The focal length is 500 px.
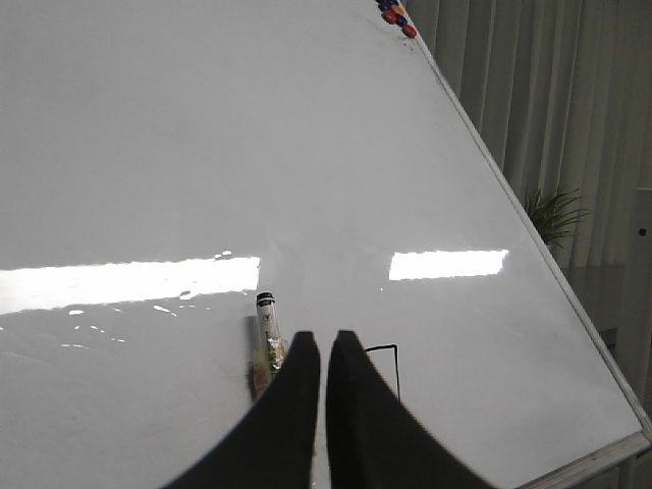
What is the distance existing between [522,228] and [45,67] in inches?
23.94

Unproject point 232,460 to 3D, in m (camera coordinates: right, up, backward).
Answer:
(-0.012, -0.031, -0.066)

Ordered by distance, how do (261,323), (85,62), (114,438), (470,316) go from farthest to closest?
(470,316), (85,62), (261,323), (114,438)

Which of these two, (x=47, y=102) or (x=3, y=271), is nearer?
(x=3, y=271)

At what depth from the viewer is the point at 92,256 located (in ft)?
1.20

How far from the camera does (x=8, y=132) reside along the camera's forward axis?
377 millimetres

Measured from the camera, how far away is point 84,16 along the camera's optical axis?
46.5 cm

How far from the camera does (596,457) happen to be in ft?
1.76

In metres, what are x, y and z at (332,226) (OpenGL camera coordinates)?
(0.006, -0.002, -0.510)

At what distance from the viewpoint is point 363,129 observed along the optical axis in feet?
2.03

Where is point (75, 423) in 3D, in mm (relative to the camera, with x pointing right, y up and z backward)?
(-150, -119, -304)

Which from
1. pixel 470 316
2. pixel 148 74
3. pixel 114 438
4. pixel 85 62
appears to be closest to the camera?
pixel 114 438

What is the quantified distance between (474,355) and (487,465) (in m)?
0.11

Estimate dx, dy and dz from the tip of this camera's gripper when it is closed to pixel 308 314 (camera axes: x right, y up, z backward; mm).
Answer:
(-16, -45, -320)

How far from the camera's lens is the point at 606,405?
0.60 meters

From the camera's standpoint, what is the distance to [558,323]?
0.64 metres

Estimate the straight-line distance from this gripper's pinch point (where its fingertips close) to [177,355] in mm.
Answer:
272

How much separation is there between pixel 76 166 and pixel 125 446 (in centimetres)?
21.1

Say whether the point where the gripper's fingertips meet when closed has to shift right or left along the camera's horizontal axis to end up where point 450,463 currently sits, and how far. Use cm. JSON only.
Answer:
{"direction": "right", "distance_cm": 1.7}

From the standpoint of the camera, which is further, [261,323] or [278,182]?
[278,182]

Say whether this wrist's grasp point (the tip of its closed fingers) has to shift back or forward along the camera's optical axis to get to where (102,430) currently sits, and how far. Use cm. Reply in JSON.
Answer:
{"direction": "forward", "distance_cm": 19.3}

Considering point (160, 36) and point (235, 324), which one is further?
point (160, 36)

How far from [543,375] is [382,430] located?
1.845ft

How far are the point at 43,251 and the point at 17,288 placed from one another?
3.2cm

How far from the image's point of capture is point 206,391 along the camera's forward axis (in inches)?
13.97

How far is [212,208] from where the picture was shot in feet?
1.45

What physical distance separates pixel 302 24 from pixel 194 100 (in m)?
0.23
